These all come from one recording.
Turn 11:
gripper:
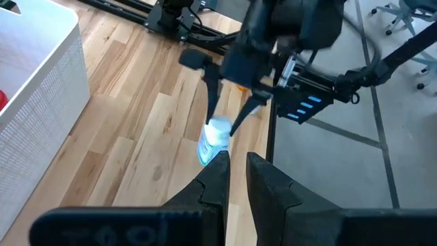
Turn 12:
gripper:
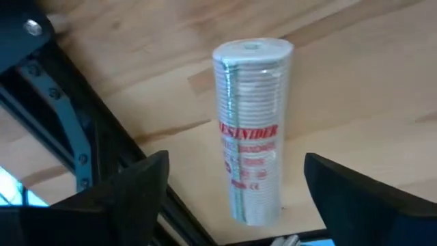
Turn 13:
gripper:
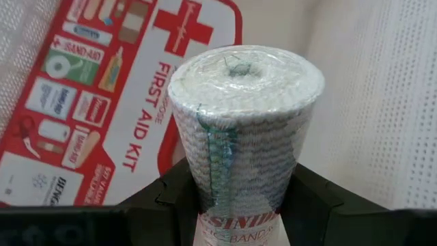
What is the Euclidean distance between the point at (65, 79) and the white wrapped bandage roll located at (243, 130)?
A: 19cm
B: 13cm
A
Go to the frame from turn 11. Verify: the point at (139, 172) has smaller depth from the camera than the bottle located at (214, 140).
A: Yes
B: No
B
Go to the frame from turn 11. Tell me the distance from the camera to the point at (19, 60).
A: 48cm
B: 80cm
A
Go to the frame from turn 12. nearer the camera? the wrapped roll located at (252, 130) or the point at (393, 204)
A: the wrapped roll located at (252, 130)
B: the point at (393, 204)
B
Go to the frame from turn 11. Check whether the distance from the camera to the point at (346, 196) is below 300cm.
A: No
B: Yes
B
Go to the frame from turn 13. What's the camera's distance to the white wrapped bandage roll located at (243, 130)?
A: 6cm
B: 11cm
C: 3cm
A
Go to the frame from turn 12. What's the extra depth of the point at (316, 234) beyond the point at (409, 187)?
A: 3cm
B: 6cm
B
